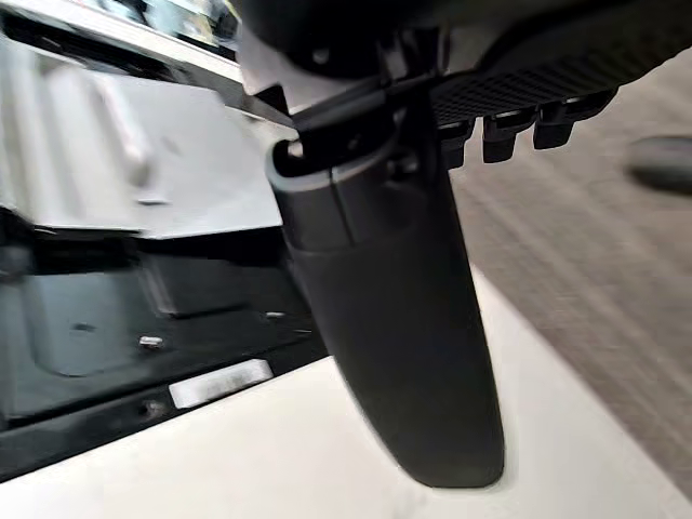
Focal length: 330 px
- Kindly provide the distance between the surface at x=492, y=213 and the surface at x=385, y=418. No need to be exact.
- 0.61 m
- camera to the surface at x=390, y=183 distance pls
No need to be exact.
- 0.05 m
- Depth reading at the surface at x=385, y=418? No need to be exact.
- 0.07 m
